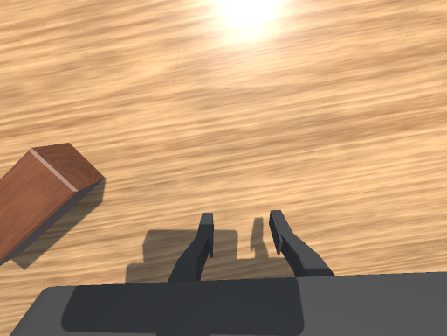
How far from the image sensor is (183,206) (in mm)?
151

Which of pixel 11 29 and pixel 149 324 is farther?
pixel 11 29

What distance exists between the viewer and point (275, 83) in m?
0.13

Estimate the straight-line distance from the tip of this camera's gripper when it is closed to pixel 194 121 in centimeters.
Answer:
7.5

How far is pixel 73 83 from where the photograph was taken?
0.419 ft

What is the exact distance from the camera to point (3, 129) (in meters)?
0.13

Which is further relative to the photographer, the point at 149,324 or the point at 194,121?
the point at 194,121

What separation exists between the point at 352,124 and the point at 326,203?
64mm

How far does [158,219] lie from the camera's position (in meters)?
0.15

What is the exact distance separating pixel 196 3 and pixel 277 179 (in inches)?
5.18

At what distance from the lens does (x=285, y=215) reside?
154 mm

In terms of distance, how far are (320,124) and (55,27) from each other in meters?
0.19

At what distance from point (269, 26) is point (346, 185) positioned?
12.9cm

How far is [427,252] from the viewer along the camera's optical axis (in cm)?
16.5

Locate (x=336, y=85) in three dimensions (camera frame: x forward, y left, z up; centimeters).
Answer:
(13.1, -7.9, 5.8)

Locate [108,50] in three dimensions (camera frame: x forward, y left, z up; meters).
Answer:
(0.123, 0.077, 0.078)

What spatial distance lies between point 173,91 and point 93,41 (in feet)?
0.19

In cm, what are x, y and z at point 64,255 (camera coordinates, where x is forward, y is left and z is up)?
(16.0, 13.7, -7.5)

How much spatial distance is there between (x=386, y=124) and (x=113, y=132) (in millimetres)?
201

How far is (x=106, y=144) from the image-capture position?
0.14 metres

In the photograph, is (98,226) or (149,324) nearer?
(149,324)

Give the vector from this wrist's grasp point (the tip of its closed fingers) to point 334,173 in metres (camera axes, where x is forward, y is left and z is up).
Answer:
(0.023, -0.076, 0.029)

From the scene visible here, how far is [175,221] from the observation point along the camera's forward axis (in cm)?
15.4

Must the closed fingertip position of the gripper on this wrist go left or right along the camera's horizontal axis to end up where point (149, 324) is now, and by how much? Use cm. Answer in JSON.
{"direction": "left", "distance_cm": 3.4}
